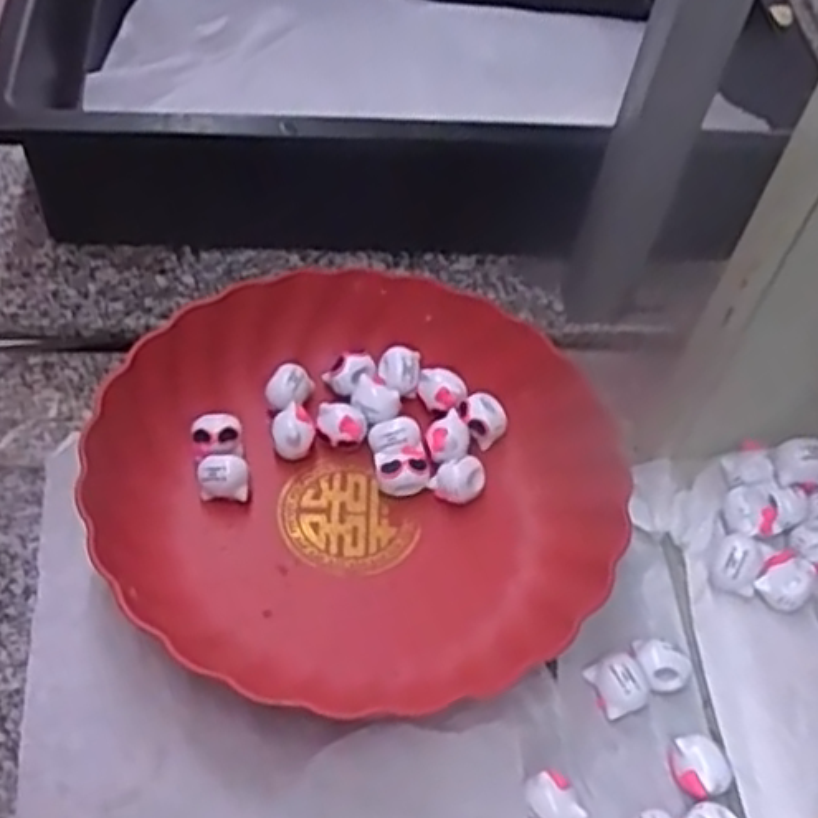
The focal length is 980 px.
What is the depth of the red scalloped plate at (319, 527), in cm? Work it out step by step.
Opposite edges: (74, 493), (629, 493)
Physical size ≈ 26.7 cm
Size in the image = 629 - 74 = 555 px
Depth = focal length · physical size / size in the image = 980 · 26.7 / 555 = 47.1 cm
